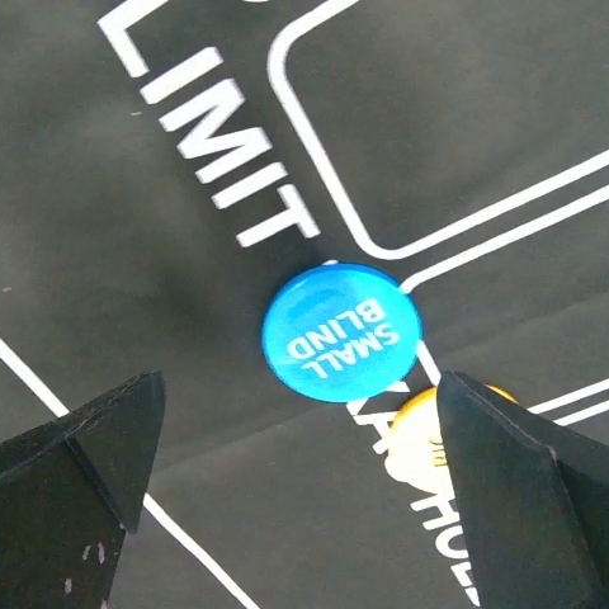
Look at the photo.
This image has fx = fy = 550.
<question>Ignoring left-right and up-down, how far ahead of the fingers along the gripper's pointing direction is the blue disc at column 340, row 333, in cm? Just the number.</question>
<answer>2.5</answer>
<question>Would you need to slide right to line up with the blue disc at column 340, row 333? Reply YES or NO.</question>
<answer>YES.</answer>
